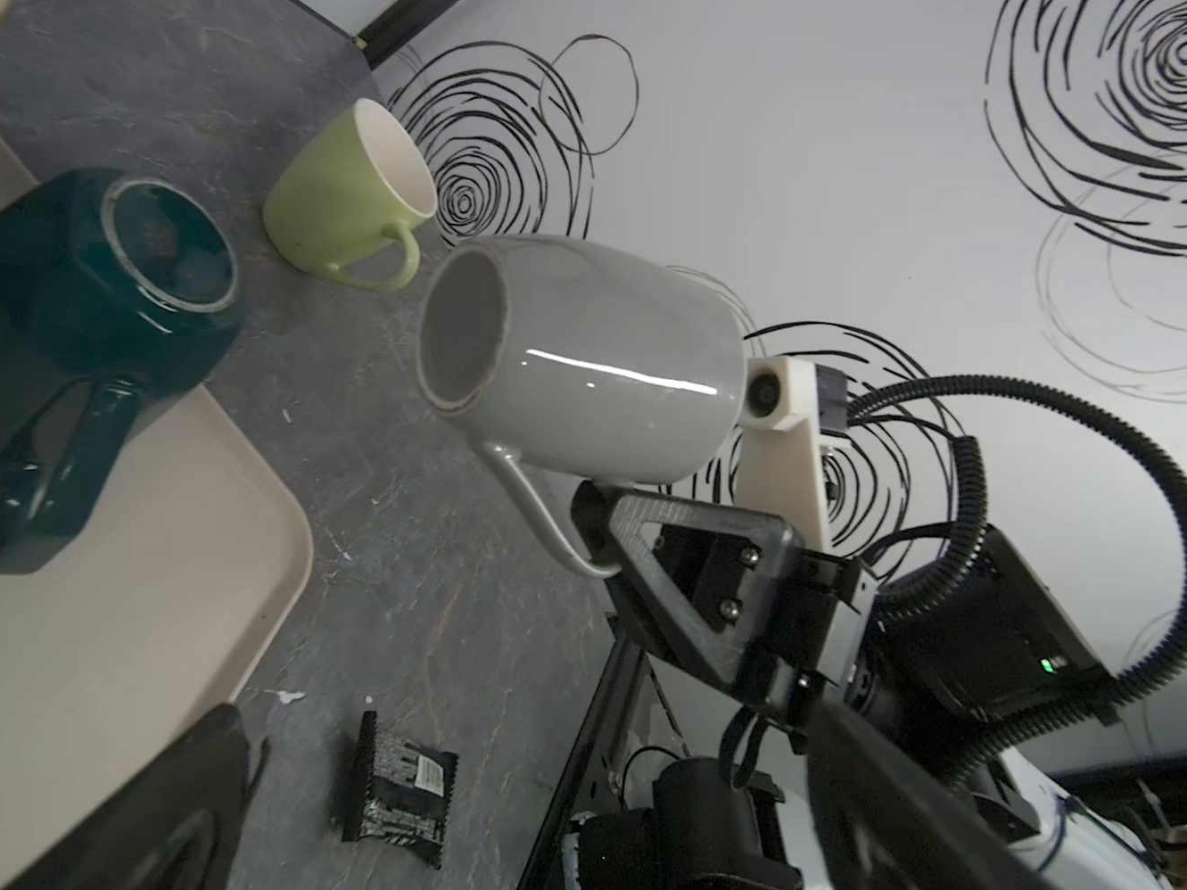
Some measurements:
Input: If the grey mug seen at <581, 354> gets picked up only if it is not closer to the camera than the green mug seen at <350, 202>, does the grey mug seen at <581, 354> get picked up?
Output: no
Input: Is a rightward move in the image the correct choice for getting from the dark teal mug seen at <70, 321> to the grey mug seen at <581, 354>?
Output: yes
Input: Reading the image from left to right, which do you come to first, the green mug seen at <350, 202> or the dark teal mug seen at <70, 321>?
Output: the dark teal mug
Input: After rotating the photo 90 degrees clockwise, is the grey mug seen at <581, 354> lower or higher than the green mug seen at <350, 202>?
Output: lower
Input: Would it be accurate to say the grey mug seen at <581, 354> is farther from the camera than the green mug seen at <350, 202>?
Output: no
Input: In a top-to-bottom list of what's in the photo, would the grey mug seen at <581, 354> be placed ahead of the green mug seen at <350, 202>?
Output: no
